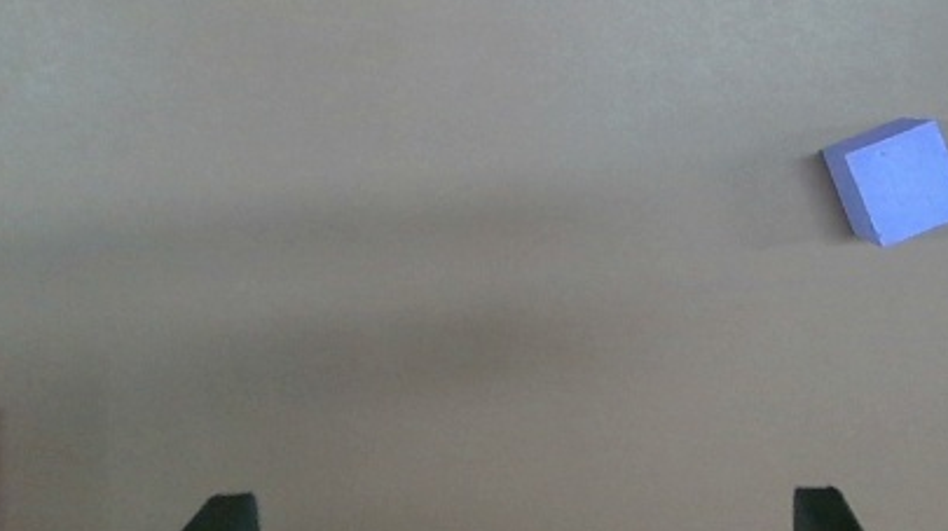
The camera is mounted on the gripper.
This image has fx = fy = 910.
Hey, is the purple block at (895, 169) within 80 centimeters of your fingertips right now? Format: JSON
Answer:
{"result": true}
